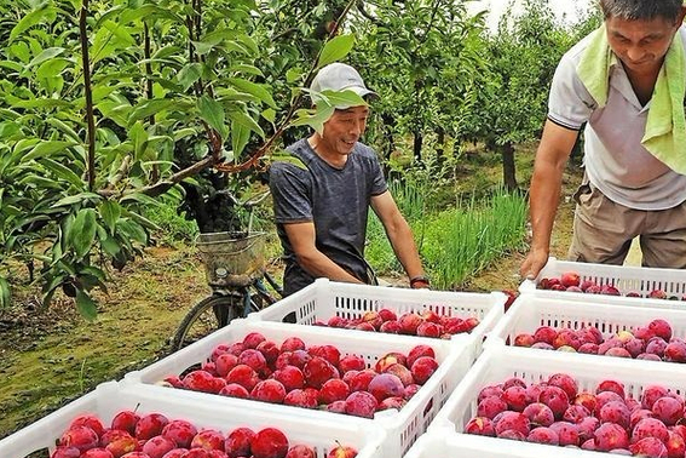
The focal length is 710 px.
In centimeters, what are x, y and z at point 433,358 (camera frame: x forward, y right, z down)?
(158, 20, 29)

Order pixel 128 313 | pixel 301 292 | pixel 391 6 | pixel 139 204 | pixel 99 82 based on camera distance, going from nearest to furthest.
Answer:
pixel 99 82 → pixel 139 204 → pixel 301 292 → pixel 391 6 → pixel 128 313

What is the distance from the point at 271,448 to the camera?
4.05 feet

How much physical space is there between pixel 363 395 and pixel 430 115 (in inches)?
187

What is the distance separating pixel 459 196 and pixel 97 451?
7127 mm

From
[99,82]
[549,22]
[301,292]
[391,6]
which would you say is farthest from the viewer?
[549,22]

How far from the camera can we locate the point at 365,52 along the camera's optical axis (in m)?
4.24

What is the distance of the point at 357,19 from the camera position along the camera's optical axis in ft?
12.1

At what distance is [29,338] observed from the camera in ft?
14.7

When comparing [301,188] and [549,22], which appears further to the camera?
[549,22]

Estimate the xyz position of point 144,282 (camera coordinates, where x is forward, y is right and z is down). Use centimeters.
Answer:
(554, -152, 41)

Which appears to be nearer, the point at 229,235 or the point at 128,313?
the point at 229,235

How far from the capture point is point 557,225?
24.0ft

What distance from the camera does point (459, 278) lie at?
14.1 feet

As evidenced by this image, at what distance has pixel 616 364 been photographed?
145cm

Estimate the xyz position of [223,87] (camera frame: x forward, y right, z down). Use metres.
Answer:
(1.25, -0.21, -0.24)

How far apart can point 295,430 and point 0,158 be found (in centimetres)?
70

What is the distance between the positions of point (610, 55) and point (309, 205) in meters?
1.10

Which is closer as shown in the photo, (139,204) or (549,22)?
(139,204)

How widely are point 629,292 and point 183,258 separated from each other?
4655 mm

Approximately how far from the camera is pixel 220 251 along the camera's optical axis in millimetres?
2878

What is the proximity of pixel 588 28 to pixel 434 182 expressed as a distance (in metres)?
5.12

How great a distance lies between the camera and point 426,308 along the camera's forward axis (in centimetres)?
205
